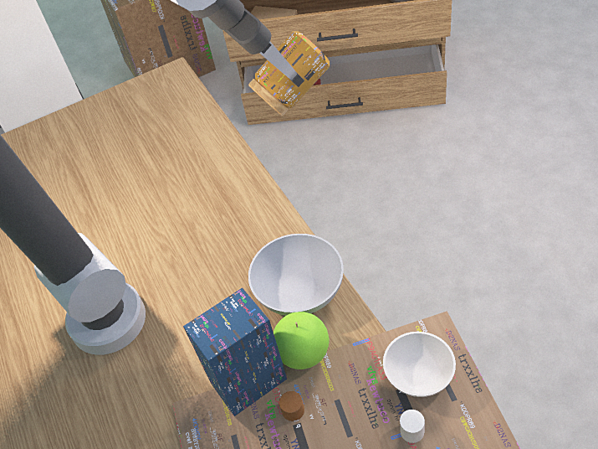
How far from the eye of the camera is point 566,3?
8.748ft

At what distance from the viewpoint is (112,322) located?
1073 mm

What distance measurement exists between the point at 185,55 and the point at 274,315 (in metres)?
1.713

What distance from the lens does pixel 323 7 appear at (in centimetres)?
232.1

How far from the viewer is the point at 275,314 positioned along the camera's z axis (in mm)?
1091

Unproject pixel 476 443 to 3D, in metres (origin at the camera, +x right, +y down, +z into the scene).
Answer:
(0.233, 0.287, 0.921)

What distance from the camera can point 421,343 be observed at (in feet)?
3.303

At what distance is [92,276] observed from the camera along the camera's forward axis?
3.178ft

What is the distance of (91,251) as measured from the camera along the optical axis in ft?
3.290

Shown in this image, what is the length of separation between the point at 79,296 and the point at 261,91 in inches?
15.98

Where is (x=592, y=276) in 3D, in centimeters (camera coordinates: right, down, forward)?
(79.3, 13.9, 189.9)

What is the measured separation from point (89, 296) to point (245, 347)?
0.824 feet

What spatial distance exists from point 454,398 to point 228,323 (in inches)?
13.04

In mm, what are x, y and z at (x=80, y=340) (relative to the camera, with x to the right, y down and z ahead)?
(-333, 177, 1065)

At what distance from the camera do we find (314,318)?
99.7 centimetres

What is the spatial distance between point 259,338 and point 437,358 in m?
0.269

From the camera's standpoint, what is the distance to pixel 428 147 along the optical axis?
228.1cm

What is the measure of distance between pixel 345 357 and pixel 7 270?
0.619m
